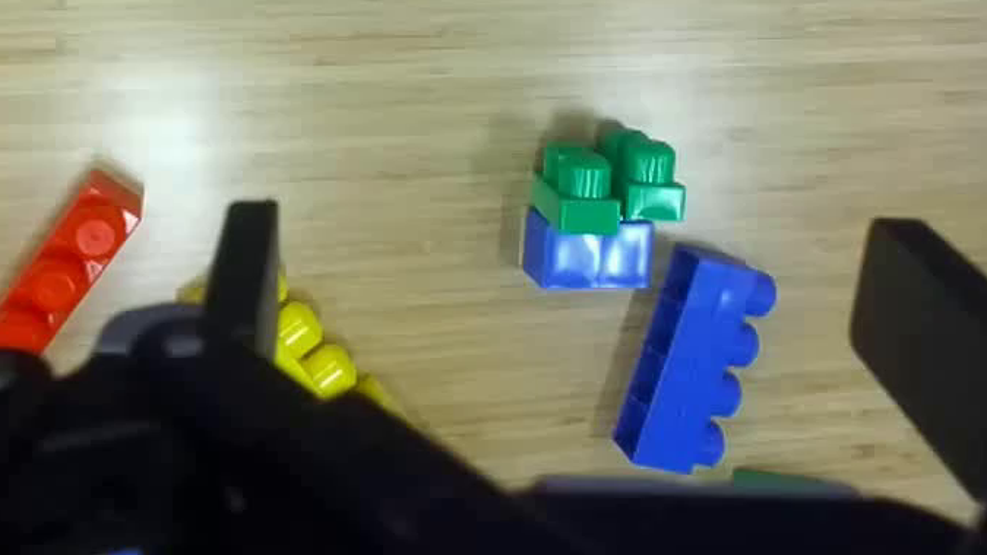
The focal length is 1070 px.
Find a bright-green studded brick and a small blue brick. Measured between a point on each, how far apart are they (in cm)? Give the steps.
Bright-green studded brick: at (575, 202), depth ≈ 54.4 cm
Small blue brick: at (717, 292), depth ≈ 59.6 cm
Gap across the image ≈ 10.4 cm
Depth gap = 59.6 - 54.4 = 5.2 cm
Straight-line distance = sqrt(gap across the image^2 + depth gap^2) = sqrt(10.4^2 + 5.2^2) = 11.6 cm
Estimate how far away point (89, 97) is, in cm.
55.6
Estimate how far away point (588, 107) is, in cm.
59.9
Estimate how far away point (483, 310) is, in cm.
61.4
